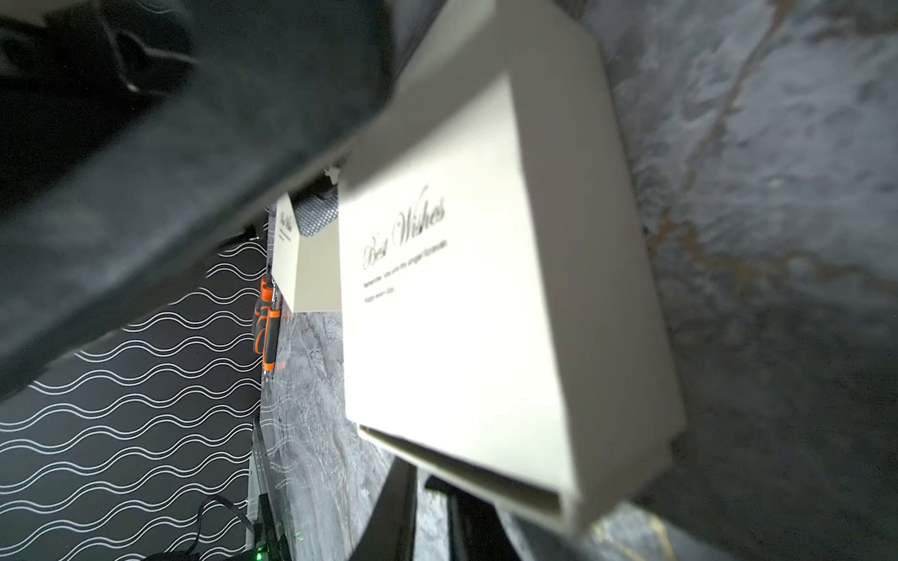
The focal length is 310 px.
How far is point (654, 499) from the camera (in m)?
0.06
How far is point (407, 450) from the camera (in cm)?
7.0
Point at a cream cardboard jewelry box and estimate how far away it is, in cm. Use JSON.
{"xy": [510, 365], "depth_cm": 4.7}
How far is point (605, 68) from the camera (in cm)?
7.0
